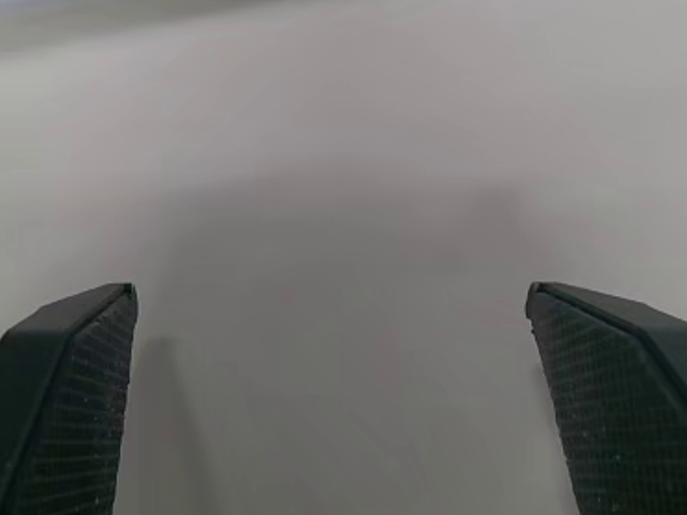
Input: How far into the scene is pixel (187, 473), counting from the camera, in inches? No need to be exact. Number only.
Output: 4
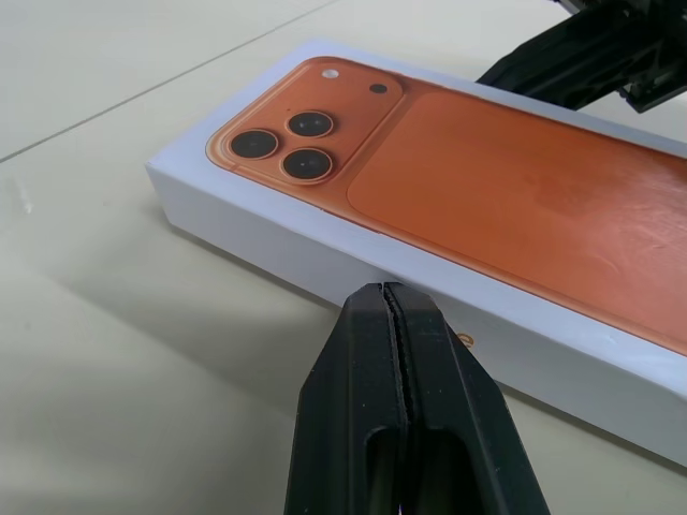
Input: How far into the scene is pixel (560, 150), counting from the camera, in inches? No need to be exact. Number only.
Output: 5
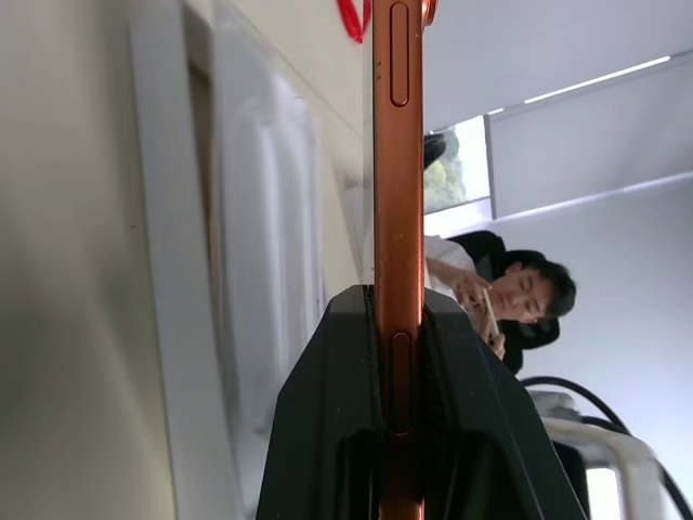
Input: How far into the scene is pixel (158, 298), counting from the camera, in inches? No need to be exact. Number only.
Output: 5
